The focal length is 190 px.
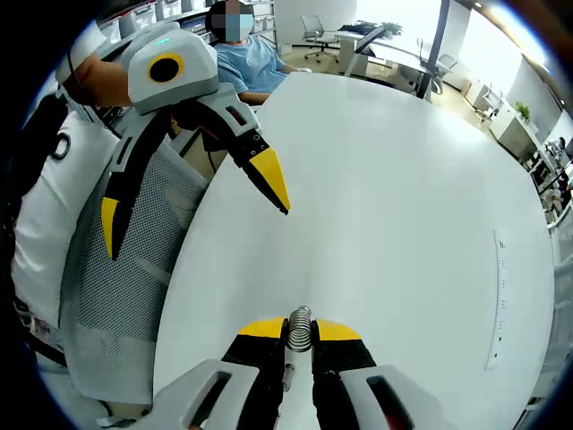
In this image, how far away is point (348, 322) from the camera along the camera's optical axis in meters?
0.205

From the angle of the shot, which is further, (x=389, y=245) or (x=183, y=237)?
(x=183, y=237)

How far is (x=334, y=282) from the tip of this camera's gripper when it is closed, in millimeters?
109

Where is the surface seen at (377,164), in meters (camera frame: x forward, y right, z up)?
(0.292, 0.141, 0.113)

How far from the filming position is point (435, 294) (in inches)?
8.13

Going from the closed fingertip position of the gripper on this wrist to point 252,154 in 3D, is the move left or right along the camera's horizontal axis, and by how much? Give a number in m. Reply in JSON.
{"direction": "left", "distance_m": 0.035}

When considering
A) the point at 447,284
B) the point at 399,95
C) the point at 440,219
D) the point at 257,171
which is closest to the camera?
the point at 257,171

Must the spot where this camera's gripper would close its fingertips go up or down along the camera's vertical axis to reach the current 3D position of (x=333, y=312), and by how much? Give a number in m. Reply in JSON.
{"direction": "down", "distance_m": 0.037}

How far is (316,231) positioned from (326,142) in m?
0.174

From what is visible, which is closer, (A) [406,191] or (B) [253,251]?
(B) [253,251]

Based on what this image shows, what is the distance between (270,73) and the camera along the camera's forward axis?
690mm

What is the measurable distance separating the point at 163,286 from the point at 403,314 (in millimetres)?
361

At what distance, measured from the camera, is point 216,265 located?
0.782ft

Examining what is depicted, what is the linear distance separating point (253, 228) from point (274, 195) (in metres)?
0.133

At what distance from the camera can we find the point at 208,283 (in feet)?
0.753

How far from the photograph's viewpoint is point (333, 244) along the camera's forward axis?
24.3 centimetres

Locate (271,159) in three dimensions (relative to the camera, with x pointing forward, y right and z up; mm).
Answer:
(128, -17, 50)

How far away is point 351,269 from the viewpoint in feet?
0.754

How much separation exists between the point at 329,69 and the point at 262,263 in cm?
296.7

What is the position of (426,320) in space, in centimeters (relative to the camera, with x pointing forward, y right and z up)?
(19.4, 18.1, -12.4)

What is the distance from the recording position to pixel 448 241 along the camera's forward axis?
9.22 inches

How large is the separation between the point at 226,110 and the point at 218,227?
0.175 m

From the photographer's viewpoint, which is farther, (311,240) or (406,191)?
(406,191)

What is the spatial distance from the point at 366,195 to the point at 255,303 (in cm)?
21.7

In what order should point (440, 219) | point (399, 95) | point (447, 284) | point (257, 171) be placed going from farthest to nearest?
point (399, 95)
point (440, 219)
point (447, 284)
point (257, 171)

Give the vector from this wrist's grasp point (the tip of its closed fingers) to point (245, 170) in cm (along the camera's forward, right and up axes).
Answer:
(0.9, -4.1, 10.6)

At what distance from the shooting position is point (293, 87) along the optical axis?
410 millimetres
